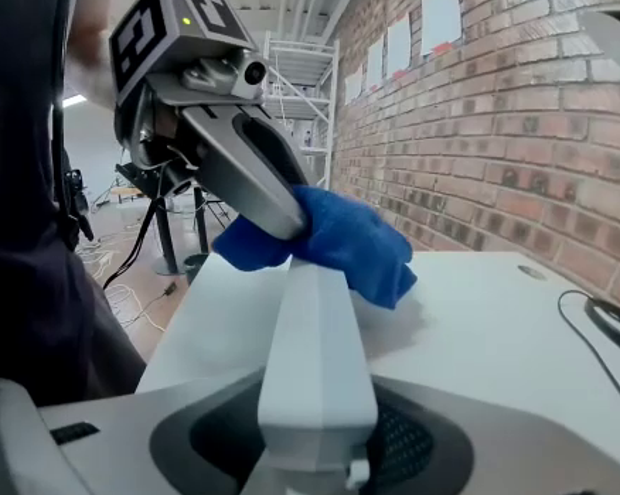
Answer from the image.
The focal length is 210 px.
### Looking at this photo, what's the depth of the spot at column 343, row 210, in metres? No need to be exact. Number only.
0.12

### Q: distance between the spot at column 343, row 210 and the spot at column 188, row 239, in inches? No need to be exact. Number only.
102

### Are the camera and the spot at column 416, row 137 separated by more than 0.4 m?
Yes

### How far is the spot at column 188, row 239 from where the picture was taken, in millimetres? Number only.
2295

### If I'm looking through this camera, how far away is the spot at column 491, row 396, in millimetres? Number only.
91

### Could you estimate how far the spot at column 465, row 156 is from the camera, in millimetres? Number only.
504

